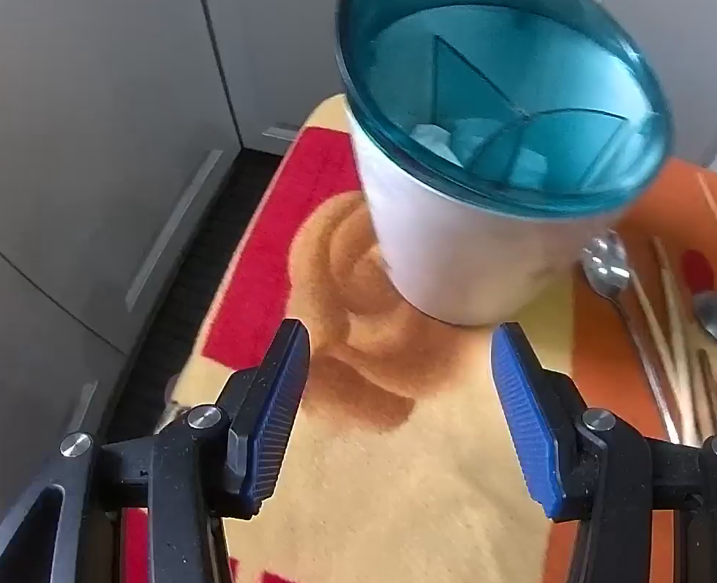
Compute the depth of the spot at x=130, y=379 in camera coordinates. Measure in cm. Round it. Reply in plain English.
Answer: That's 69 centimetres.
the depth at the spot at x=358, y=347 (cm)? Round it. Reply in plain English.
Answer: Close to 21 centimetres.
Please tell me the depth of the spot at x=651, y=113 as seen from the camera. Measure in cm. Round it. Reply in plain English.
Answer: Roughly 13 centimetres from the viewpoint.
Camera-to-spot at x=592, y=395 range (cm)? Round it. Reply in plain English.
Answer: Looks like 20 centimetres.
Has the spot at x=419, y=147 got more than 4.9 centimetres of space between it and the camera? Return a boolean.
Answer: true
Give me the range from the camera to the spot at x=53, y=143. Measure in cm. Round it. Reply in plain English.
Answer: It's 41 centimetres away.
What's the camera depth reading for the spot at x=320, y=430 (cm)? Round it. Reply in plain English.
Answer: Around 20 centimetres.
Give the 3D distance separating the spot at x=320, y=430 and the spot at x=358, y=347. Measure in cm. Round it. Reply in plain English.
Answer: Straight line: 4 centimetres.
